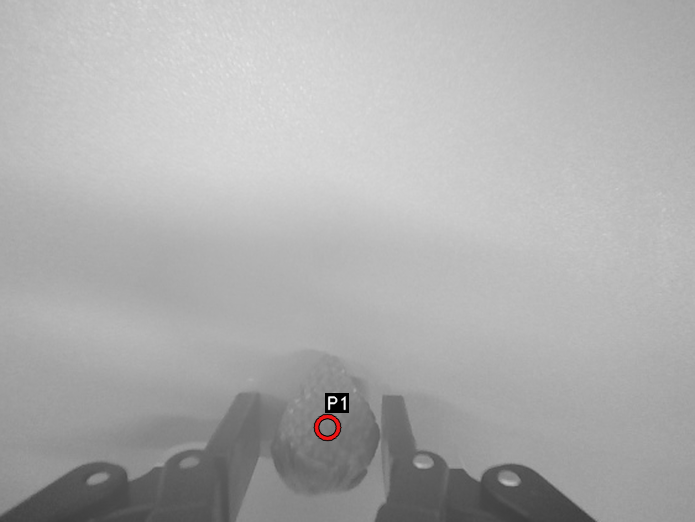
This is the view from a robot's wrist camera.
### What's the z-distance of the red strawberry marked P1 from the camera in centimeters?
13.3

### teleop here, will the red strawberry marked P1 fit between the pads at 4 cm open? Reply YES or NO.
YES

